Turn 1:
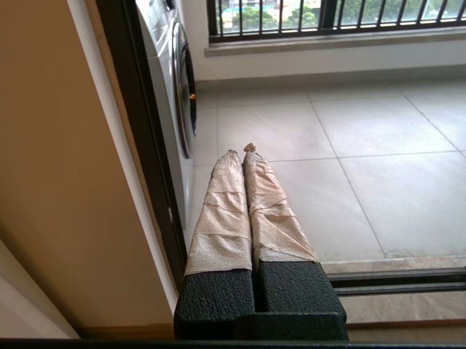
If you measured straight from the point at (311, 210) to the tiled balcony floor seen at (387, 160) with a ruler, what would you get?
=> 0.60 m
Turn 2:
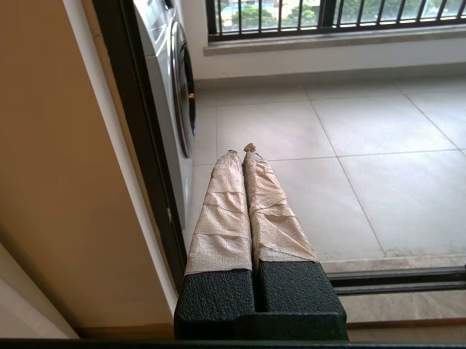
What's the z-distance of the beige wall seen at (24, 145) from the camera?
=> 0.50 m
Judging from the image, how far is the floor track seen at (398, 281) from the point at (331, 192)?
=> 0.48 m
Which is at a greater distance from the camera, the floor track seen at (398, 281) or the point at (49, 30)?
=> The floor track seen at (398, 281)
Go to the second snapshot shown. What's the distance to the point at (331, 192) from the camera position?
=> 1.48 m
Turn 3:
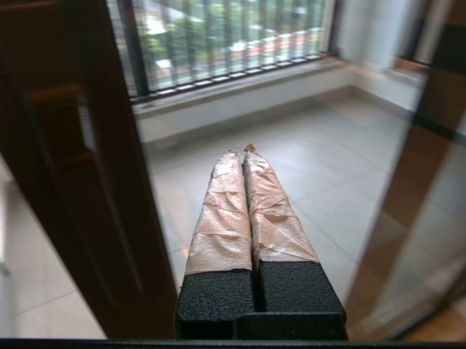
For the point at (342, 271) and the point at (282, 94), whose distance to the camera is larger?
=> The point at (282, 94)
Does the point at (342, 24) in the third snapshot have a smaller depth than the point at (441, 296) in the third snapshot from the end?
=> No
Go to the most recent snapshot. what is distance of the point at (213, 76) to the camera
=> 2.32 m
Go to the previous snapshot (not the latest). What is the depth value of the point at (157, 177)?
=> 0.67 m
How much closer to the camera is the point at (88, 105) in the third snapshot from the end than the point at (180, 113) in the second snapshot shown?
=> 0.61 m
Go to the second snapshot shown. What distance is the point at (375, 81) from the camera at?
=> 2.34 m
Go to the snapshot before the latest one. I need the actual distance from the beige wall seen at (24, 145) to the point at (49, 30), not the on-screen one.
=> 0.21 m
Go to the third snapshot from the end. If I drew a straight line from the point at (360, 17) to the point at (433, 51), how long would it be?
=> 0.57 m
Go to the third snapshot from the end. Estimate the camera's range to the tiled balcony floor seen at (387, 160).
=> 1.69 m
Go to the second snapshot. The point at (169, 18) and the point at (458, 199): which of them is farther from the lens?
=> The point at (458, 199)
